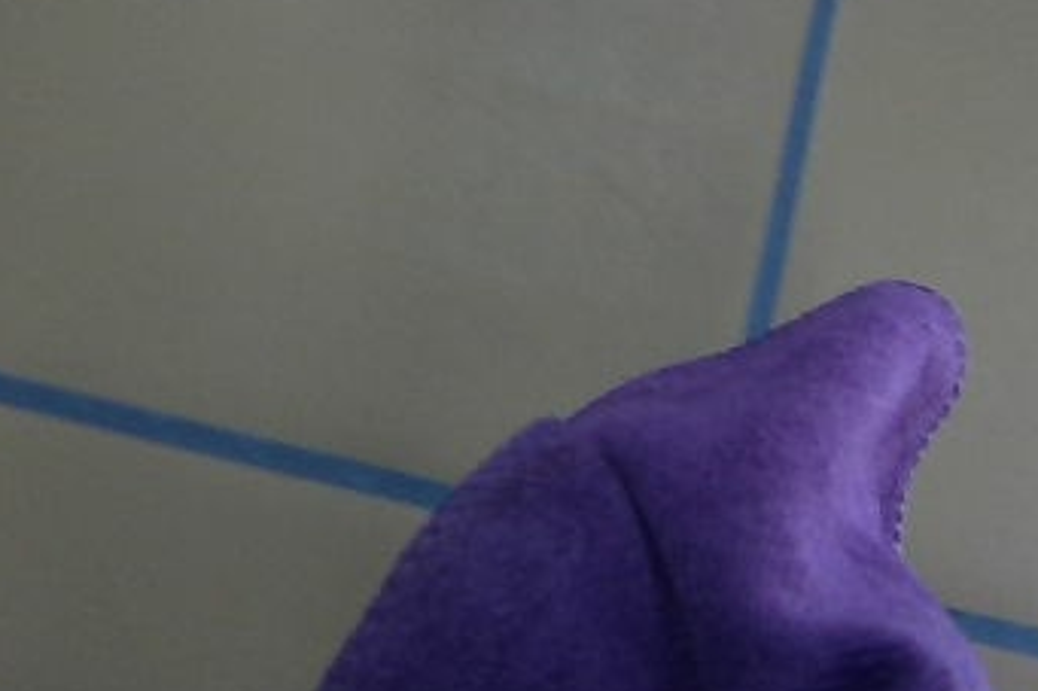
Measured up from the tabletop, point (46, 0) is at 0 centimetres.
